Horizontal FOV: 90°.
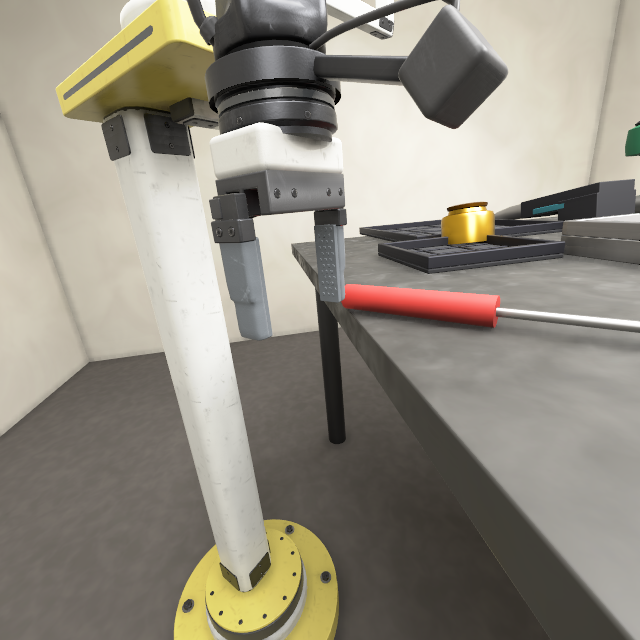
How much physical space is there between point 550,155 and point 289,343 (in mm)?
2256

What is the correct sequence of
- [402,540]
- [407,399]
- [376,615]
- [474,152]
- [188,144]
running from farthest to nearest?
1. [474,152]
2. [402,540]
3. [376,615]
4. [188,144]
5. [407,399]

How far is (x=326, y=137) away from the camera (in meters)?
0.170

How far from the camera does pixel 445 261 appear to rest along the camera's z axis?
46.0 cm

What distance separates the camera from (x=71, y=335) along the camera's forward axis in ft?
6.698

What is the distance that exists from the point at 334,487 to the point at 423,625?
0.410 m

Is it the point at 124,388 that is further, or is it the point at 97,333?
the point at 97,333

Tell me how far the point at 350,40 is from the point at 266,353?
192.1cm

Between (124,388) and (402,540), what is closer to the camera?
(402,540)

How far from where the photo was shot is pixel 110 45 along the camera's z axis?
0.989ft

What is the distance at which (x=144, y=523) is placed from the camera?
971mm

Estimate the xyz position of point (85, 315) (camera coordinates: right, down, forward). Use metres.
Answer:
(-1.531, -0.029, 2.091)

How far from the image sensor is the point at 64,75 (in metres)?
1.701

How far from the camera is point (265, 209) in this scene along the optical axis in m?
0.155

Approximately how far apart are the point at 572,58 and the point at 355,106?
1.476m

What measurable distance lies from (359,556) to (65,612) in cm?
71.5

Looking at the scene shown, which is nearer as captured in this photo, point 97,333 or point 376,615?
point 376,615

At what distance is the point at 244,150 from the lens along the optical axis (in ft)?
0.494

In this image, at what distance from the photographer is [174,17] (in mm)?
252

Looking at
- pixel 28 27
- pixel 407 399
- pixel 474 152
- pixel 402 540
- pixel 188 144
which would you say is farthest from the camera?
pixel 474 152

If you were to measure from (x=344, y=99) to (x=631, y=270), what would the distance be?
6.646 feet

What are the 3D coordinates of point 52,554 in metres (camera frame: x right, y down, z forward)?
(-0.753, 0.660, 0.902)

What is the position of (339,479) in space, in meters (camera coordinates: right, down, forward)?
(0.065, 0.530, 1.065)
